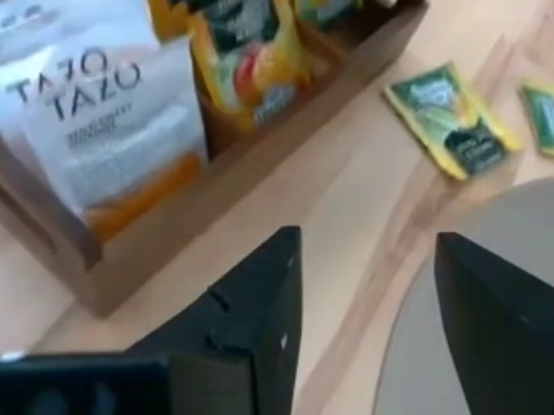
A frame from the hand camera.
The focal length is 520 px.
Operator: Want the green-and-yellow lemon-lime tea sachet at (469, 142) farther from the image centre? Push it from which side, left or right?
Robot: left
Operator: Is a rightward sweep from the image centre the one that risks meeting the green-and-yellow lemon-lime tea sachet at (469, 142)?
Robot: yes
